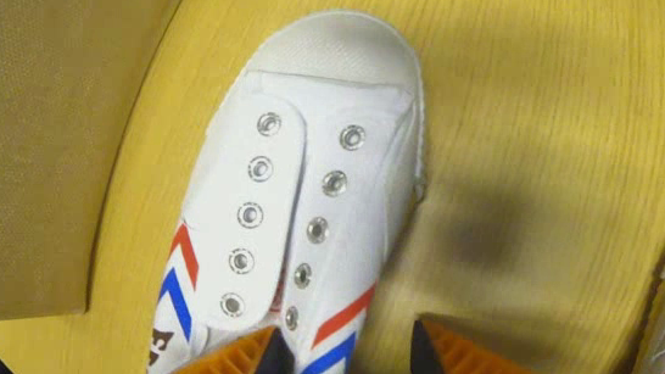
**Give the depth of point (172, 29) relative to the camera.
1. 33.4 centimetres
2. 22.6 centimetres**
2. 22.6 centimetres

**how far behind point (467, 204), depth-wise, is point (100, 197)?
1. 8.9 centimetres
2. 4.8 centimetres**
2. 4.8 centimetres

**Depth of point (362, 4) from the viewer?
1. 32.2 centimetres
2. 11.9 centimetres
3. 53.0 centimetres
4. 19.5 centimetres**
4. 19.5 centimetres

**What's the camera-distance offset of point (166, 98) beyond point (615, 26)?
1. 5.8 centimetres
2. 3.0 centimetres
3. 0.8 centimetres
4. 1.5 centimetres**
1. 5.8 centimetres

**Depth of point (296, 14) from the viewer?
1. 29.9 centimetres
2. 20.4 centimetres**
2. 20.4 centimetres

